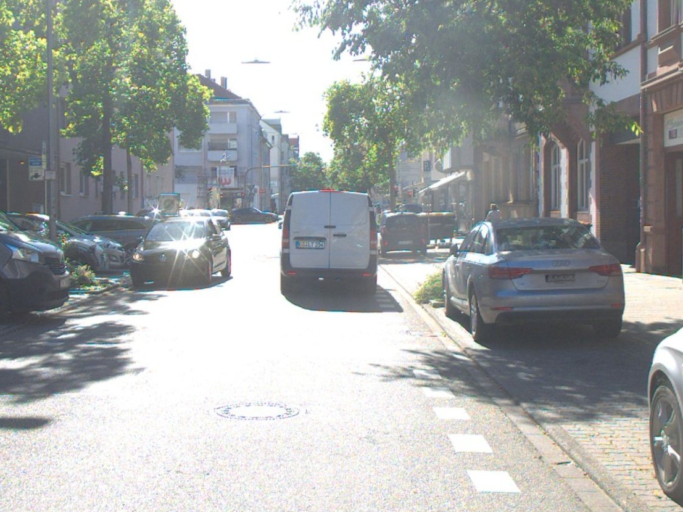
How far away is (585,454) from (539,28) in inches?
429

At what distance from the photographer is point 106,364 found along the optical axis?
10286mm

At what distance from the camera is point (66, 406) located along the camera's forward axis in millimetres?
8018

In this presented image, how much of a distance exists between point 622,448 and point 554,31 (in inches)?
490

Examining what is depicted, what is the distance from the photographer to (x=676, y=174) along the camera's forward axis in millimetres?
22560

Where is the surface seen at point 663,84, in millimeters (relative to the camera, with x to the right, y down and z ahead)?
(7049, -3581, 22013)

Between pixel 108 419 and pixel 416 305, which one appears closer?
pixel 108 419

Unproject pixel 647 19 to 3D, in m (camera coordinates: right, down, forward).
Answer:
(7.01, -5.18, 22.94)

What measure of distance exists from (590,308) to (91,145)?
3185cm

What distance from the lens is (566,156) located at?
31122mm

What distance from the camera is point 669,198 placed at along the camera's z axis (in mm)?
22628

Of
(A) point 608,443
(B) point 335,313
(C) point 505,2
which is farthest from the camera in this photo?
(C) point 505,2

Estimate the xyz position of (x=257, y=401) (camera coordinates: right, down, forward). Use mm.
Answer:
(-683, 1121, 8116)

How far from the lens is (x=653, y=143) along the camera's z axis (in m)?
22.7

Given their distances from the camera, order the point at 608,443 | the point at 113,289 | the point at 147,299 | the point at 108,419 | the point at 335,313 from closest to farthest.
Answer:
the point at 608,443 < the point at 108,419 < the point at 335,313 < the point at 147,299 < the point at 113,289

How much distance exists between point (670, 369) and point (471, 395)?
3102 mm

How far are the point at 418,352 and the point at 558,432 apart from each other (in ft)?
13.2

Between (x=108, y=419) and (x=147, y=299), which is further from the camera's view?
(x=147, y=299)

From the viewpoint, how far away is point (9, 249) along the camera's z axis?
14217mm

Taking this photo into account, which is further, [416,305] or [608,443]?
[416,305]

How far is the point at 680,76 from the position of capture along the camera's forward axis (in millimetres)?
20962

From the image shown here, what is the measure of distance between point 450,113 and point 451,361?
6112 mm

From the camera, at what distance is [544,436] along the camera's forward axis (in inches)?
280
